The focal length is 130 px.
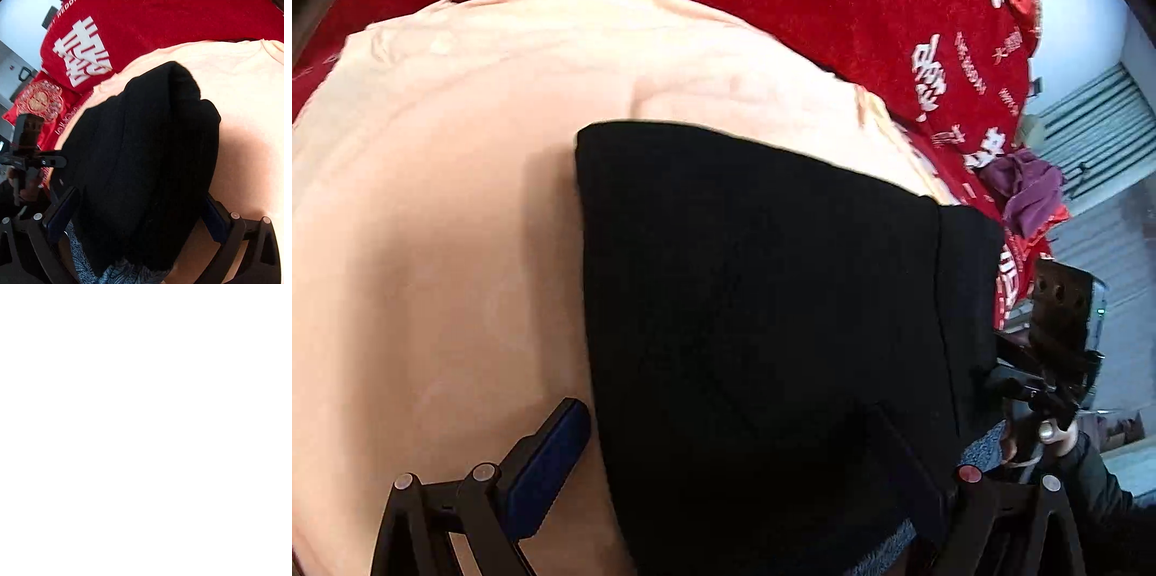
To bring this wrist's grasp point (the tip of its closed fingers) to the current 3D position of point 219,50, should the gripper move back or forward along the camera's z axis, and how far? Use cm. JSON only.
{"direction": "forward", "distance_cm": 7.9}

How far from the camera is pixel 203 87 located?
18.2 cm

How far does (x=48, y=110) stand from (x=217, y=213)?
829mm

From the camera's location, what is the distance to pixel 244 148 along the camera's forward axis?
0.104 m

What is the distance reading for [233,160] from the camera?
108mm

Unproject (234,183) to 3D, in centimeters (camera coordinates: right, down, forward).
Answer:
(8.3, 3.6, 9.5)

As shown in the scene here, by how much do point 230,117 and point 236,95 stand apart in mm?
39

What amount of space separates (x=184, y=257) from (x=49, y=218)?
113 mm

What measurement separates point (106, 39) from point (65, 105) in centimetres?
44.5

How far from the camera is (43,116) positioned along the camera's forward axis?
597 millimetres

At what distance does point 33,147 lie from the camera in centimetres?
19.1

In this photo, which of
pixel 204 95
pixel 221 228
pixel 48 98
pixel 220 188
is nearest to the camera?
pixel 221 228

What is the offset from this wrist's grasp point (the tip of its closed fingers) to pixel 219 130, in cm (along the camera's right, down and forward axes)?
(9.4, -5.7, 0.6)

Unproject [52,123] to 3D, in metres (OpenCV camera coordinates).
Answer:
(-0.500, -0.113, 0.627)

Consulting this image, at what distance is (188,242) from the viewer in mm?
89

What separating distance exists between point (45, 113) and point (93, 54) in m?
0.421

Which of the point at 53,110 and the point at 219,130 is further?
the point at 53,110

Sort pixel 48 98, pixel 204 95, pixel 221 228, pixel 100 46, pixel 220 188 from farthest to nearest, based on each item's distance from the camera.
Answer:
pixel 48 98, pixel 100 46, pixel 204 95, pixel 220 188, pixel 221 228

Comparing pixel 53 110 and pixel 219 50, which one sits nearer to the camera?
pixel 219 50

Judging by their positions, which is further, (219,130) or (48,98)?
(48,98)

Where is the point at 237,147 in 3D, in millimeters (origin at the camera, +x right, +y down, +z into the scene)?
(96, 5, 110)

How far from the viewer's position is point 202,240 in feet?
0.274

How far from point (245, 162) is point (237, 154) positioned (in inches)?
0.49

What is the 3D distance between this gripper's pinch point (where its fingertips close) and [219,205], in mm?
80

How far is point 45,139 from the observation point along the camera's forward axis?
596 millimetres

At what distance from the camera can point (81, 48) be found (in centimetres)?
47.6

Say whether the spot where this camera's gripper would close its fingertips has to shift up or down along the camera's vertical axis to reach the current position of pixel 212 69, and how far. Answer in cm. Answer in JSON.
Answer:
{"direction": "up", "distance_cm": 17.2}
